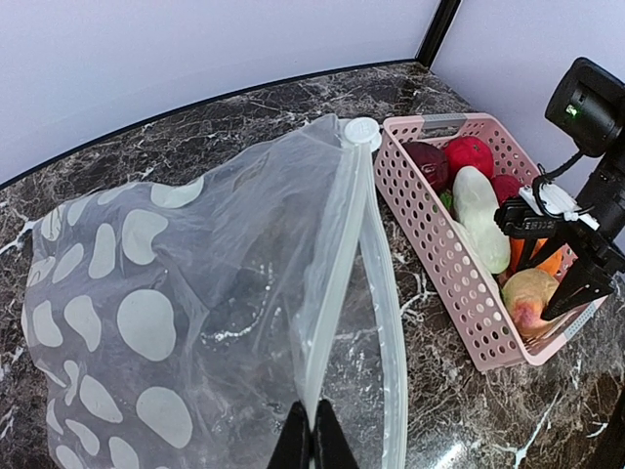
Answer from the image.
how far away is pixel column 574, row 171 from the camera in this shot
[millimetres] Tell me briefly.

Along the camera's viewing axis, pixel column 574, row 171 is 484 mm out.

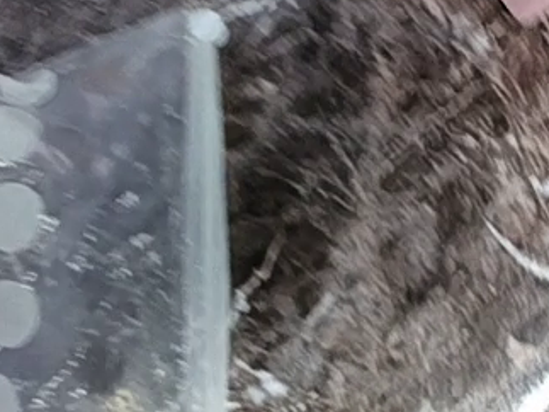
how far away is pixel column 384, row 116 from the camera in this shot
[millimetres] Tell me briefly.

Along the camera's viewing axis, pixel column 384, row 116 is 273 mm out.

